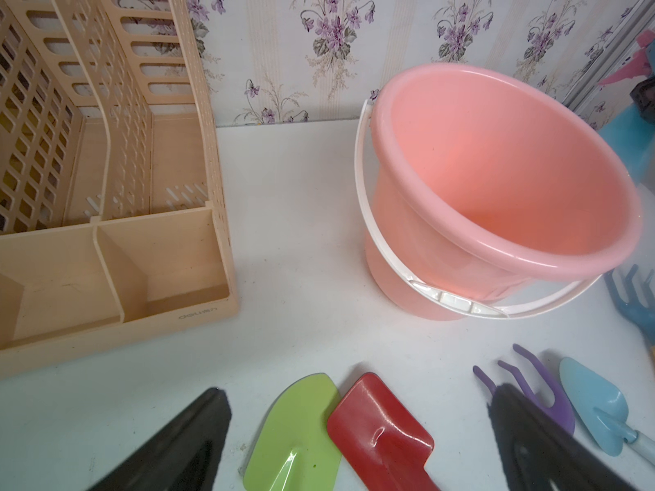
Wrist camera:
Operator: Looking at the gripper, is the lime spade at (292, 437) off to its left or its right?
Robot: Left
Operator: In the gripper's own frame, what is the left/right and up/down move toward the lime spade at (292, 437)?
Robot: Left 6.0 centimeters / down 15.9 centimeters
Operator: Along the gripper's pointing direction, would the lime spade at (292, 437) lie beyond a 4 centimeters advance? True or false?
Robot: True
